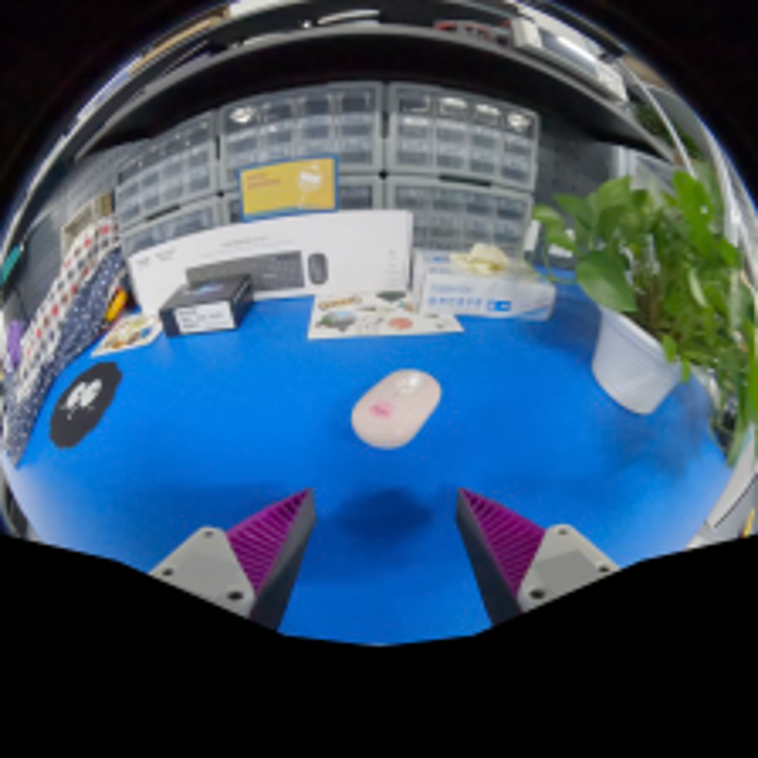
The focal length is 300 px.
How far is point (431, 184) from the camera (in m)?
0.423
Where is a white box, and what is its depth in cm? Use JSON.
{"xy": [441, 285], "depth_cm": 40.1}
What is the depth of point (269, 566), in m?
0.080
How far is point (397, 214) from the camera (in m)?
0.401
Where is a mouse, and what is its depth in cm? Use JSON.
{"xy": [397, 407], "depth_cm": 24.6}
